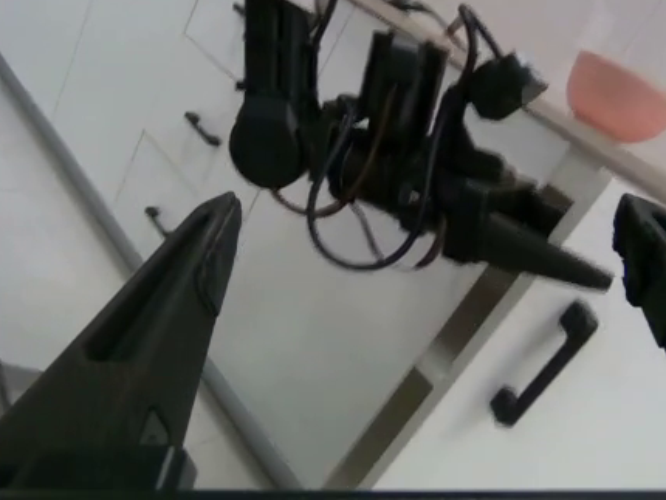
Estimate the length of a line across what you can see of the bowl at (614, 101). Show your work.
True size ≈ 13.3 cm
Opposite edges: (571, 75), (665, 131)
Apparent size = sqrt((665 - 571)^2 + (131 - 75)^2) = 109 px
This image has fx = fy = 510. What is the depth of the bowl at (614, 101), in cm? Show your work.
Distance = focal length * true size / apparent size = 510 * 13.3 / 109 = 62.2 cm
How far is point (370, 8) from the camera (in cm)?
73.4
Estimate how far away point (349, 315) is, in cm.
76.4
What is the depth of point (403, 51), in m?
0.338
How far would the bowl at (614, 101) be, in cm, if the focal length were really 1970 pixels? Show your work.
Distance = focal length * true size / apparent size = 1970 * 13.3 / 109 = 240.4 cm
